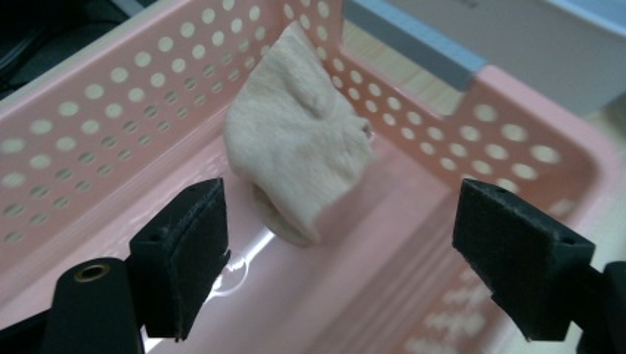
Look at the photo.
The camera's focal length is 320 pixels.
How far away does the cloth @ x=296, y=139 sit from the point where this was shot in centimeters? Answer in JSON. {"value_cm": 16.7}
dist the cloth @ x=296, y=139 to the spot at x=526, y=143 in centimeters? Answer in JSON. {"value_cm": 10.6}
From the camera, how far is the spot at x=123, y=130 in centimeters? Answer in JSON. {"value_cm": 19.3}
Could you estimate how far the spot at x=396, y=254 is from the camera in centimeters? Answer in JSON. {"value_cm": 19.1}
Which is nearer to us in this shot, the spot at x=254, y=127 or the spot at x=474, y=75? Answer in JSON. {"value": "spot at x=474, y=75"}
How far away from the viewer does the spot at x=325, y=226 sit in centimeters? Answer in JSON. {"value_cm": 20.0}
Is the spot at x=526, y=143 located more distant from the camera compared to the spot at x=569, y=282? Answer in JSON. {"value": true}
Straight-line distance, the spot at x=396, y=254 to the spot at x=569, y=282 in centimeters? Answer in JSON. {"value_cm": 12.7}
